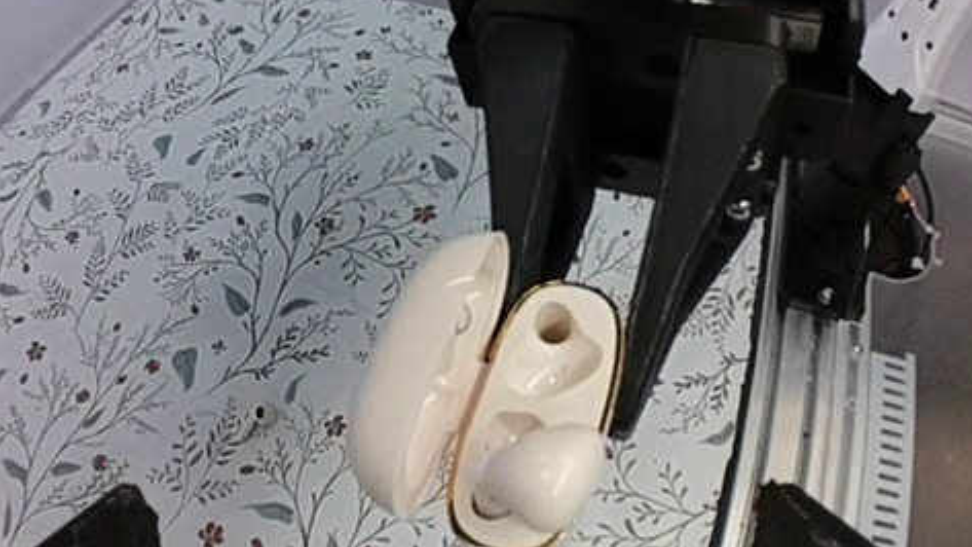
Would shifting the cream earbud to the right be the way to align it with the stationary gripper?

no

If the cream gold-rimmed plastic charging case at column 446, row 381 marks the destination, how far should the cream earbud at column 537, row 480 travel left/right, up/down and forward/back as the camera sees it? I need it in millimetres. No need to be exact.

left: 13 millimetres, up: 10 millimetres, forward: 17 millimetres

